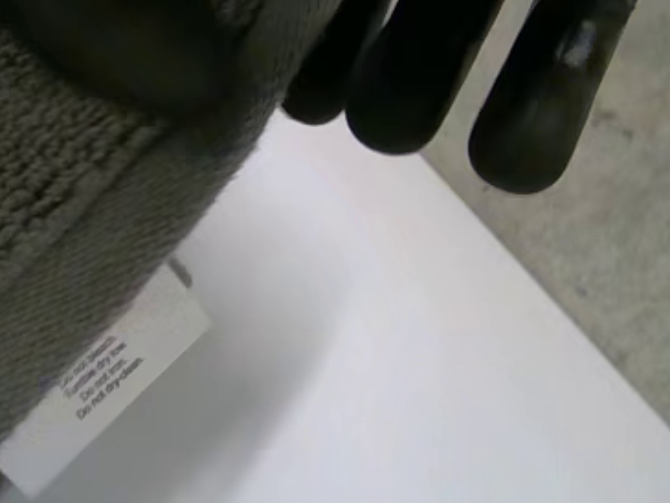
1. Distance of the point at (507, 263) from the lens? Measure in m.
0.489 metres
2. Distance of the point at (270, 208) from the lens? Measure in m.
0.295 metres
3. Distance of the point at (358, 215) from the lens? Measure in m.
0.357 metres
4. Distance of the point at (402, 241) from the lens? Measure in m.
0.376 metres
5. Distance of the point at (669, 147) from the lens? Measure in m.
0.463 metres
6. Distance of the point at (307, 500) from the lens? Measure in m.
0.202 metres
